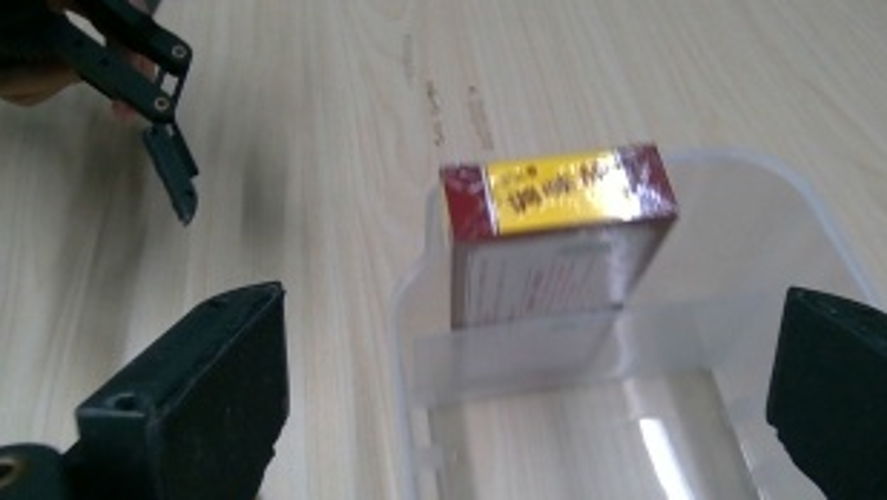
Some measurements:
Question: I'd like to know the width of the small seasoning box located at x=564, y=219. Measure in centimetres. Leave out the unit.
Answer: 5.8

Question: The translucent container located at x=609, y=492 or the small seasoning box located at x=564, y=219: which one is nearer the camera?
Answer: small seasoning box

